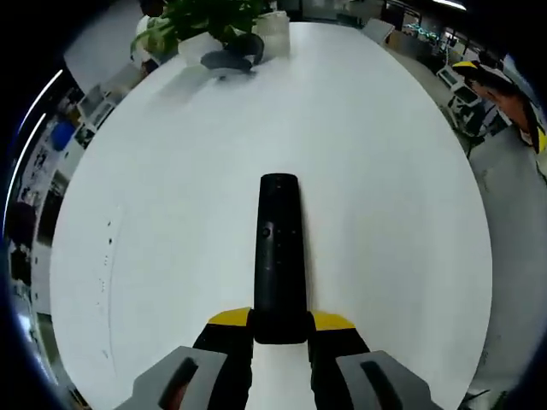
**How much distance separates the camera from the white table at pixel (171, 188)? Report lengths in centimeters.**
It's about 21 centimeters away.

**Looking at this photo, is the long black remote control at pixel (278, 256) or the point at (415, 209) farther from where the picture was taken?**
The point at (415, 209) sits farther back.

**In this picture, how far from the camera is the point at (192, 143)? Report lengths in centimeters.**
The depth is 23 centimeters.

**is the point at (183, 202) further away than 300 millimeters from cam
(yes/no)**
no

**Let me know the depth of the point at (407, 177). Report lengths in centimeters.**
Depth: 18 centimeters.

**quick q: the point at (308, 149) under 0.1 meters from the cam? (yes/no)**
no

